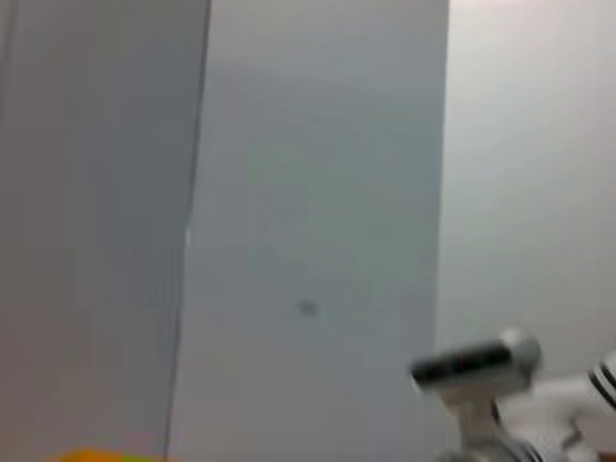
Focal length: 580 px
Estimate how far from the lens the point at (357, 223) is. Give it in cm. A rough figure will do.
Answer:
94
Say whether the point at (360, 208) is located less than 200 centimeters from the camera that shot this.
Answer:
yes
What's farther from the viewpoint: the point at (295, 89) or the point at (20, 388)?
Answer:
point at (295, 89)
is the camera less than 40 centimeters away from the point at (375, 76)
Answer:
no
